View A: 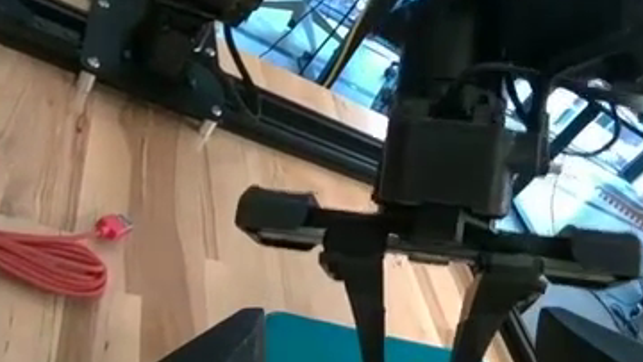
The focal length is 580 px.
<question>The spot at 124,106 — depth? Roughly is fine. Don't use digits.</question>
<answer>fifty centimetres</answer>
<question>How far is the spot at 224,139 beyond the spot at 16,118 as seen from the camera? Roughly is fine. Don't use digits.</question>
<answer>twelve centimetres</answer>
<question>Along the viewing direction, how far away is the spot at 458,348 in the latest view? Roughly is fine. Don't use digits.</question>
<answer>twenty-five centimetres</answer>
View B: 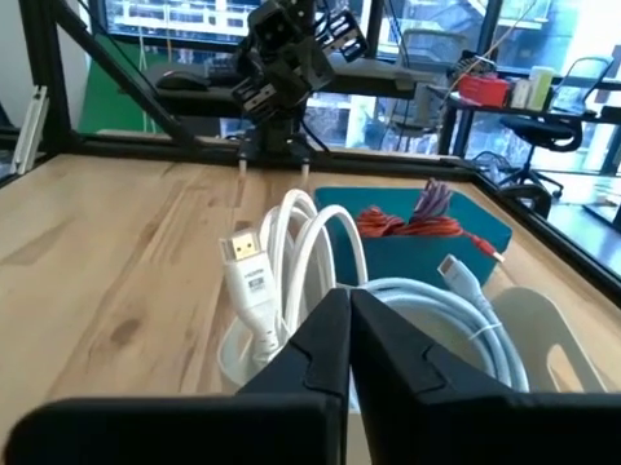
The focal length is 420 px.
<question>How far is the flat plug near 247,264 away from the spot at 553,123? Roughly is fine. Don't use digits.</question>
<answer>three hundred fifty-one centimetres</answer>
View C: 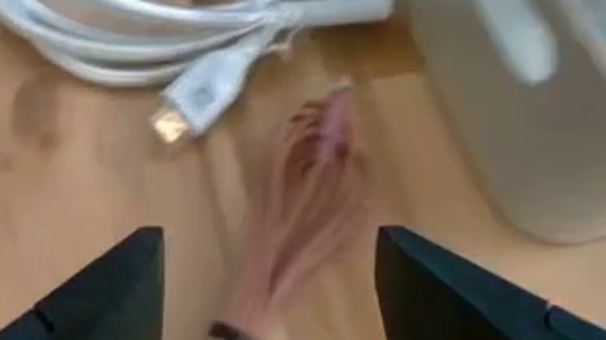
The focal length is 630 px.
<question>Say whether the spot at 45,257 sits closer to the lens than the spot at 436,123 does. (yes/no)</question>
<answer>yes</answer>
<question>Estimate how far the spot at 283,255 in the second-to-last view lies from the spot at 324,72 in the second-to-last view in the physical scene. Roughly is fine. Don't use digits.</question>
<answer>thirty-eight centimetres</answer>
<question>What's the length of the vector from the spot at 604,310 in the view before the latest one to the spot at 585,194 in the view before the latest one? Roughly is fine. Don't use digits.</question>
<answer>three hundred sixty-eight centimetres</answer>
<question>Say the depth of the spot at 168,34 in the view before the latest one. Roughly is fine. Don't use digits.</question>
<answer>three hundred seventeen centimetres</answer>
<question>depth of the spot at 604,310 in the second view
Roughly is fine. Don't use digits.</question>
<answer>forty-two centimetres</answer>
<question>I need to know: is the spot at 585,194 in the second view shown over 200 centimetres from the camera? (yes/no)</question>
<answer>yes</answer>
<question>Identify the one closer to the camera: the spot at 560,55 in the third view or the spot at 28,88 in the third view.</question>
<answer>the spot at 560,55 in the third view</answer>
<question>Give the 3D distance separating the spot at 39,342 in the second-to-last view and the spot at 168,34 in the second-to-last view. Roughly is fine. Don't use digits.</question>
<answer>three hundred thirty-nine centimetres</answer>
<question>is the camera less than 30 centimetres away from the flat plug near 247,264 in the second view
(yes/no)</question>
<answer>yes</answer>
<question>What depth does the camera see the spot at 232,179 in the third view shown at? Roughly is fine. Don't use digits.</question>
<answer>twenty-one centimetres</answer>
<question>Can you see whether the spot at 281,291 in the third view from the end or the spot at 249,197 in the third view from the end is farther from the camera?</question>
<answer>the spot at 281,291 in the third view from the end</answer>
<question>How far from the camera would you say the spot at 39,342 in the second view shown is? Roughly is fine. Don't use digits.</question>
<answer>thirty-one centimetres</answer>
